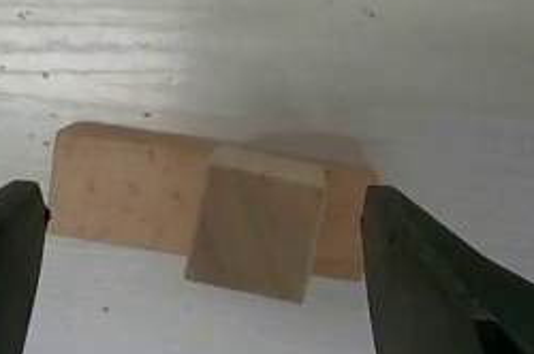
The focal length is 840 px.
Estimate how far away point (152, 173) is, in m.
0.229
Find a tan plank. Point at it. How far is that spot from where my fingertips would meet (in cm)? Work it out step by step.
Where the fingertips would meet: pixel (199, 204), depth: about 14.9 cm
Tan plank: pixel (263, 207), depth: about 19.9 cm
Forward = object depth - fingertip depth = 19.9 - 14.9 = 5.0 cm
Right of the fingertips: about 1.3 cm
Down from the fingertips: about 0.7 cm
Total distance = sqrt(forward^2 + right^2 + down^2) = sqrt(5.0^2 + 1.3^2 + 0.7^2) = 5.2 cm
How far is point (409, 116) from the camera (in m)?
0.238
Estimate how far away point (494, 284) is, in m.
0.097
